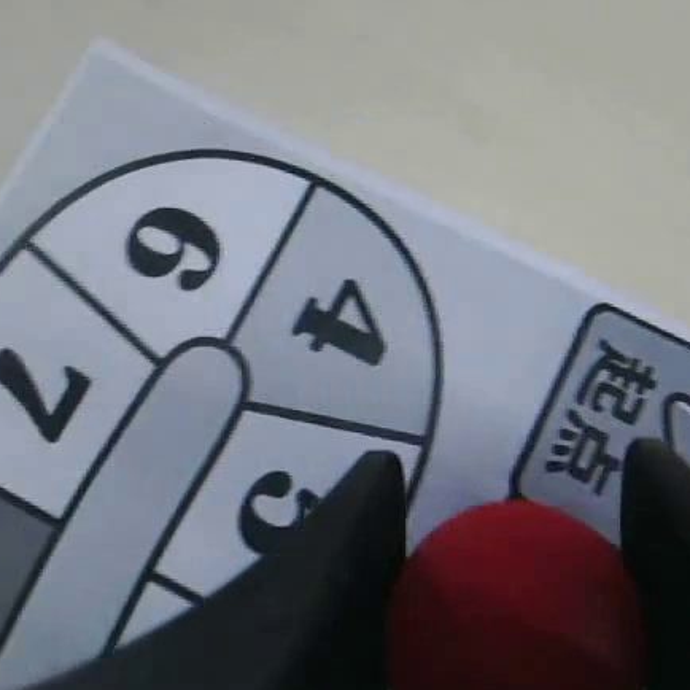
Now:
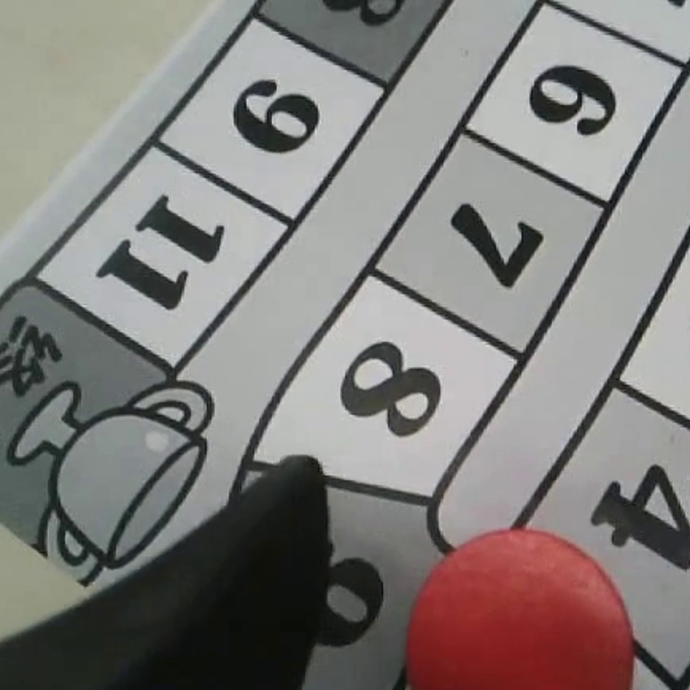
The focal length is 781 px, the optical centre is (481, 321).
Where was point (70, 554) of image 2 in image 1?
out of view
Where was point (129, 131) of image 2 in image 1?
out of view
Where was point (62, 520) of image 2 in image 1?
out of view
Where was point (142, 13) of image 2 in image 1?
out of view
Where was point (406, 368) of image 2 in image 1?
out of view
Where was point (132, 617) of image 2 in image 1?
on the gripper
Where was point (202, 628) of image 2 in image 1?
on the gripper
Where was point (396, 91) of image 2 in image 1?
out of view
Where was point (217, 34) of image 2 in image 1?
out of view
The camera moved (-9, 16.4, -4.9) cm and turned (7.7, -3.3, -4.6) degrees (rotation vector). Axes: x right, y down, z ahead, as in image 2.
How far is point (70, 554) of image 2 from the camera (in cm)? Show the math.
Same point in image 1: out of view, so can't triangulate
Depth ≈ 17.7 cm
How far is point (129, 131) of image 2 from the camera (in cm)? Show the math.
Same point in image 1: out of view, so can't triangulate
Depth ≈ 21.2 cm
